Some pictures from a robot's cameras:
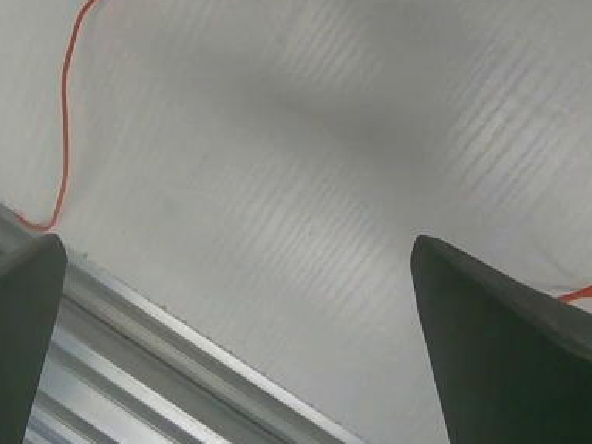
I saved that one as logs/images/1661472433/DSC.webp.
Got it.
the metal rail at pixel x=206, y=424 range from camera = 29.3 cm
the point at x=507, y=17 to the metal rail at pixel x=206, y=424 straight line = 22.1 cm
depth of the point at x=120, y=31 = 24.3 cm
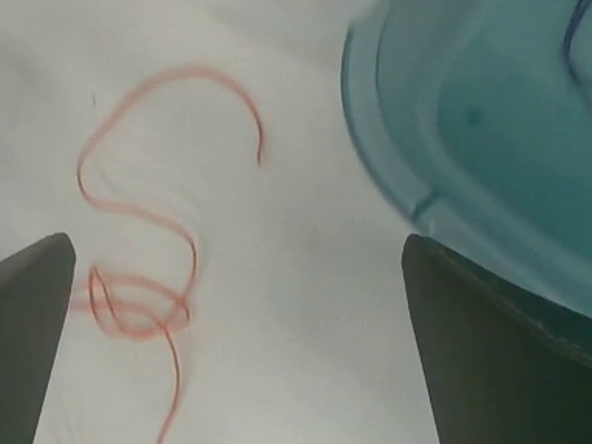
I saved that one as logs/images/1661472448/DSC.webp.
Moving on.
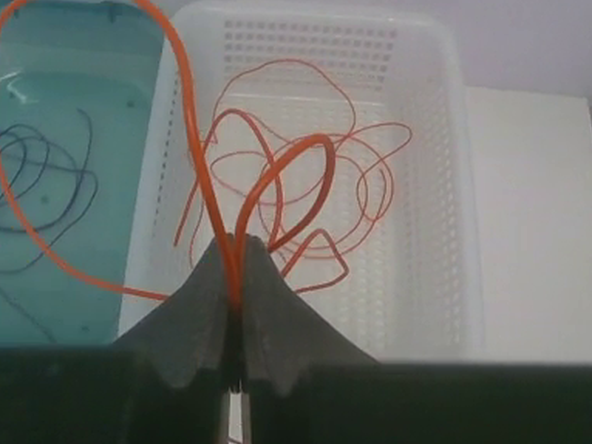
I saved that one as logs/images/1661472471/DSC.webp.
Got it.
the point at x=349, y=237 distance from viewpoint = 57.8 cm
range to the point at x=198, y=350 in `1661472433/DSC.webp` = 28.2 cm
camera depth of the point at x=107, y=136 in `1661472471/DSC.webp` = 59.6 cm
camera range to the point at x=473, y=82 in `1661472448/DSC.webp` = 32.3 cm
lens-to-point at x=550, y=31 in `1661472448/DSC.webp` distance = 31.6 cm
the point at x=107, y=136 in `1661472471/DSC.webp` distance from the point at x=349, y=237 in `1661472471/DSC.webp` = 26.3 cm
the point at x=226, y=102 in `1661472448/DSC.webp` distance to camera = 35.5 cm
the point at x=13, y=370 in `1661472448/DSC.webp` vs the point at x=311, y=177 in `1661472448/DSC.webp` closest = the point at x=13, y=370 in `1661472448/DSC.webp`
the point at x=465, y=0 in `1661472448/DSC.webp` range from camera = 31.5 cm
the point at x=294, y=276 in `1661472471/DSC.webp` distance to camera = 56.0 cm
